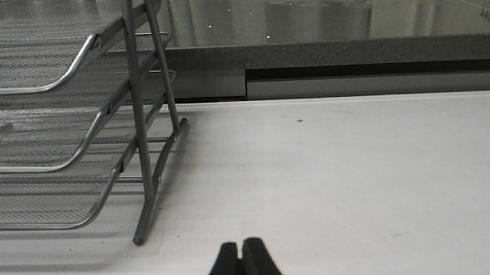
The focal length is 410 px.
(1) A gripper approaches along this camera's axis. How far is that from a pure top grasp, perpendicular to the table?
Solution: Approx. 63°.
